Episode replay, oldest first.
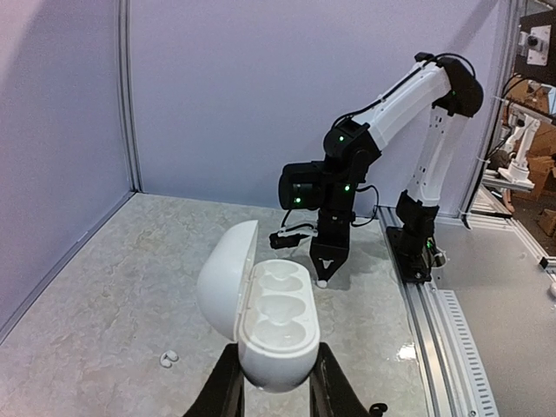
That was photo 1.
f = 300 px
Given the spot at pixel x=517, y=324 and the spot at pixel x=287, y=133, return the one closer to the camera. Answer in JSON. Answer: {"estimate": "spot at pixel x=517, y=324"}
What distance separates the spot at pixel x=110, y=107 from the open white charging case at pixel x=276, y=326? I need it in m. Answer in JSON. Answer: {"estimate_m": 0.817}
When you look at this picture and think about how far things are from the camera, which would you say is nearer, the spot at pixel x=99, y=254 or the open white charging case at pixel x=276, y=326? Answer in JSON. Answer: {"estimate": "open white charging case at pixel x=276, y=326"}
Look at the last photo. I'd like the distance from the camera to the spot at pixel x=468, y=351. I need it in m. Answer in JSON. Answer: {"estimate_m": 0.396}
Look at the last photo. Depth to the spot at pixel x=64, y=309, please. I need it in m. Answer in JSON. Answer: {"estimate_m": 0.424}
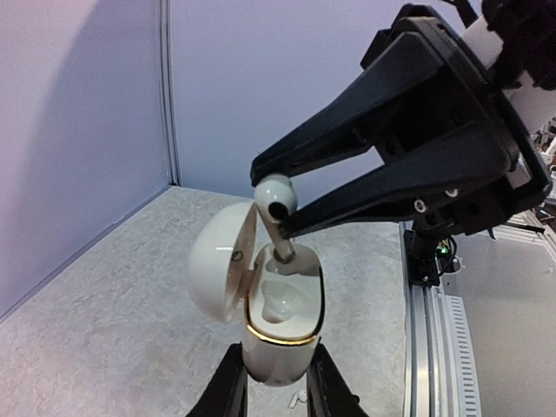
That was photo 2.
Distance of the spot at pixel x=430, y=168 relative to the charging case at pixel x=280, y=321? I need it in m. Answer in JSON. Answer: {"estimate_m": 0.063}
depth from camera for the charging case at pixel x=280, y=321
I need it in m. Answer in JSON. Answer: {"estimate_m": 0.075}
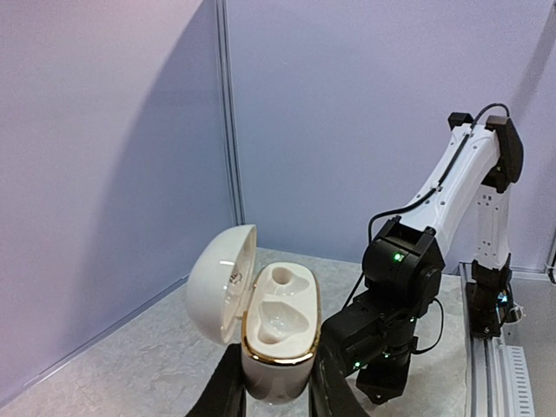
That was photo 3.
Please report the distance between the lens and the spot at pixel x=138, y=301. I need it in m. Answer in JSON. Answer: {"estimate_m": 0.674}
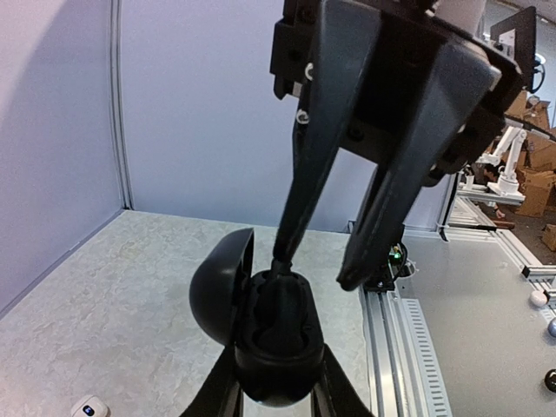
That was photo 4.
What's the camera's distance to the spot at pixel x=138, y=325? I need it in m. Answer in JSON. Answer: {"estimate_m": 0.463}
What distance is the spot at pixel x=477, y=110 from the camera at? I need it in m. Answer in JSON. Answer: {"estimate_m": 0.091}
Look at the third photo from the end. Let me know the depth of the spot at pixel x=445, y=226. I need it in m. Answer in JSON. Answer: {"estimate_m": 0.129}
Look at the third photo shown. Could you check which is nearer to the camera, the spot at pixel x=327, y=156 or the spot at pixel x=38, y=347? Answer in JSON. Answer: {"estimate": "spot at pixel x=38, y=347"}
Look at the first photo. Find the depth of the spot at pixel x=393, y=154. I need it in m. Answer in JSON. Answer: {"estimate_m": 0.760}
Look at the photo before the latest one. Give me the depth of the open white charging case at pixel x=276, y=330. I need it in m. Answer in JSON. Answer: {"estimate_m": 0.076}
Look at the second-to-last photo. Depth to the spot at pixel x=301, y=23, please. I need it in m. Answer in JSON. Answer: {"estimate_m": 0.741}
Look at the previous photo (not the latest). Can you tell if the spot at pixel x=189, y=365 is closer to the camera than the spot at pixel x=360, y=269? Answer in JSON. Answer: {"estimate": true}
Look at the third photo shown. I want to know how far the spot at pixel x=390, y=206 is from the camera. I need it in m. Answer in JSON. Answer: {"estimate_m": 0.784}
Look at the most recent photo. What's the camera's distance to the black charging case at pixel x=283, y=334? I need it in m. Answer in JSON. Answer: {"estimate_m": 0.068}
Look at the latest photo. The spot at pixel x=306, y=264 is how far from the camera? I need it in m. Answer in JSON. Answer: {"estimate_m": 0.663}
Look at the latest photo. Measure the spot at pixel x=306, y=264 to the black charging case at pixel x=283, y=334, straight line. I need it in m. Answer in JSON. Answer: {"estimate_m": 0.608}
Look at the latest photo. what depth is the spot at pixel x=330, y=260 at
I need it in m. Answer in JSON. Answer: {"estimate_m": 0.684}
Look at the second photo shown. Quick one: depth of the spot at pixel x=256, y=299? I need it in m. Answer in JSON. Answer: {"estimate_m": 0.081}
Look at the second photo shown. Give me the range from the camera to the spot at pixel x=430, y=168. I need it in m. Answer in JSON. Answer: {"estimate_m": 0.082}
